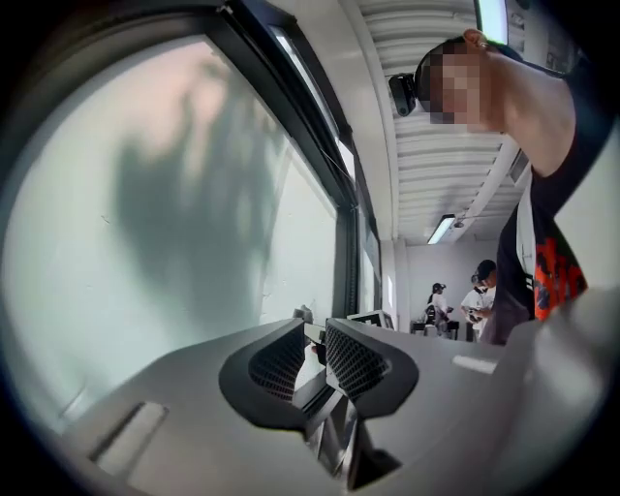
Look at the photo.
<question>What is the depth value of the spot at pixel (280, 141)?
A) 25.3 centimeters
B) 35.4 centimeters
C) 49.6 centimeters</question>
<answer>B)</answer>
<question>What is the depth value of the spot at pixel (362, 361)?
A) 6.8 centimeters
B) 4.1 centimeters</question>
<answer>A)</answer>
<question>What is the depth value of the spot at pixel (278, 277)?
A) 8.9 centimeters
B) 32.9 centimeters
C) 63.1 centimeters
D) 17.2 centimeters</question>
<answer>B)</answer>
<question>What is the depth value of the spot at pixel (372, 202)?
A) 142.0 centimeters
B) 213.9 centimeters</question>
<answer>B)</answer>
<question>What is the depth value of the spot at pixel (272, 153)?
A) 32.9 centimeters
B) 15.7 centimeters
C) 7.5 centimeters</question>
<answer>A)</answer>
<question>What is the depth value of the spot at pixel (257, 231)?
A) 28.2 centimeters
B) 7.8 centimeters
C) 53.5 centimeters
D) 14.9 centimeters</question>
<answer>A)</answer>
